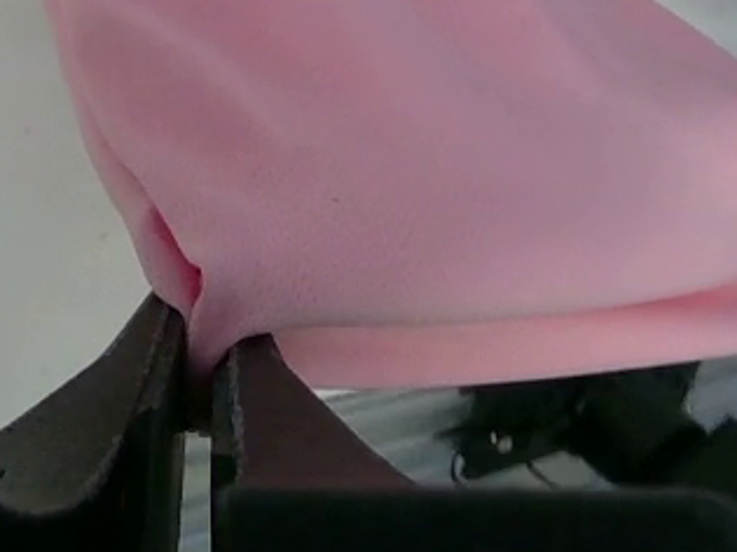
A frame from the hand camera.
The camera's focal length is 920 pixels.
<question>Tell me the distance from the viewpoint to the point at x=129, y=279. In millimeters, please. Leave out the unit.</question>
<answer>366</answer>
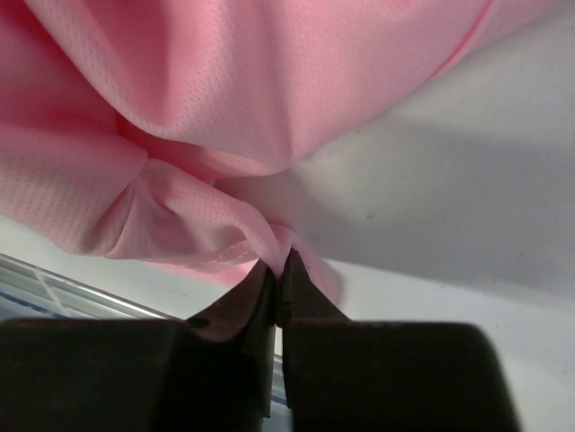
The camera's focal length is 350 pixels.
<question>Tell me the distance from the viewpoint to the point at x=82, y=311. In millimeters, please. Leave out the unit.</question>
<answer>288</answer>
